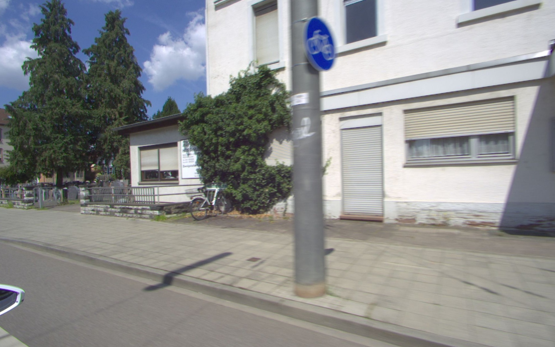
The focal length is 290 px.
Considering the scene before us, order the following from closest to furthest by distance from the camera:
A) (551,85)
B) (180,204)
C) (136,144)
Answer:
(551,85) → (180,204) → (136,144)

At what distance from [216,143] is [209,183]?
1.42 m

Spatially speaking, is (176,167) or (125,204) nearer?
(125,204)

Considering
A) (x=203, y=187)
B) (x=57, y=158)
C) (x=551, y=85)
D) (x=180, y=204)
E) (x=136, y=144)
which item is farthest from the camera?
(x=57, y=158)

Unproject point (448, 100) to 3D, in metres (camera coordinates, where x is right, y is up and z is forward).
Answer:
(3.95, 1.64, 6.66)

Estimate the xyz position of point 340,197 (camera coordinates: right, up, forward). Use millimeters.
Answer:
(1780, -643, 8021)

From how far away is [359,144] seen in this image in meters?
7.80

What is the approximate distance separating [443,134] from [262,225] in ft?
16.1

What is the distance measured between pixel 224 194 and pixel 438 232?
21.0 feet

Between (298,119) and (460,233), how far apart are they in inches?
188

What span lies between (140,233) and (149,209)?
2.34m

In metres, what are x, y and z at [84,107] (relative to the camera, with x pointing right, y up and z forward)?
(-16.37, 5.36, 24.55)

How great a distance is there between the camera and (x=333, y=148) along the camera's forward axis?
813cm

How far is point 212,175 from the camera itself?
10.1 m

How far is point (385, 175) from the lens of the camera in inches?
291

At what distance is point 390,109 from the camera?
7303 mm

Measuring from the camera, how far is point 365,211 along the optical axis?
7.71 metres

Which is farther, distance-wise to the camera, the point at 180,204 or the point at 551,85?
the point at 180,204

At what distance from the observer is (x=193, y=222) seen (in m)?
8.43

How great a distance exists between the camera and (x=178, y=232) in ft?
23.9

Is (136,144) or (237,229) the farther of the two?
(136,144)

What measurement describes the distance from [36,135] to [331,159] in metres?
23.4

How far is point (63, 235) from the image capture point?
24.0 feet
